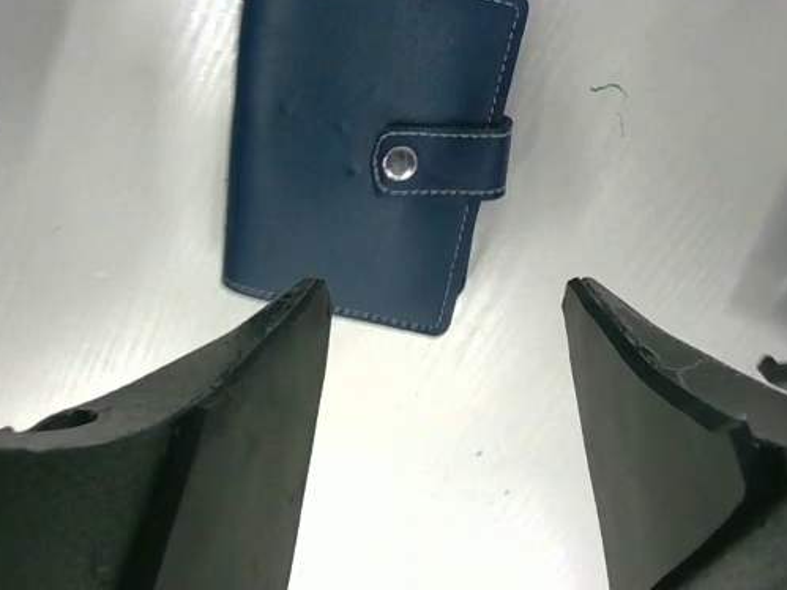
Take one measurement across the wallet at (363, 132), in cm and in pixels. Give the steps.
Physical size ≈ 7.9 cm
Edges: (234, 116), (508, 151)
Size in pixels = √((508 - 234)² + (151 - 116)²) = 276 px
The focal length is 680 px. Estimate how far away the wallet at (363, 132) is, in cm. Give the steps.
Distance from the camera = focal length × physical size / size in pixels = 680 × 7.9 / 276 = 19.5 cm
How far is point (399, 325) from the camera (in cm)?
21.3
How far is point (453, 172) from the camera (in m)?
0.194
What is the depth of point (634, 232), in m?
0.218
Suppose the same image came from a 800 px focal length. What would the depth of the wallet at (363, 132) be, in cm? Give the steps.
Distance from the camera = focal length × physical size / size in pixels = 800 × 7.9 / 276 = 22.9 cm
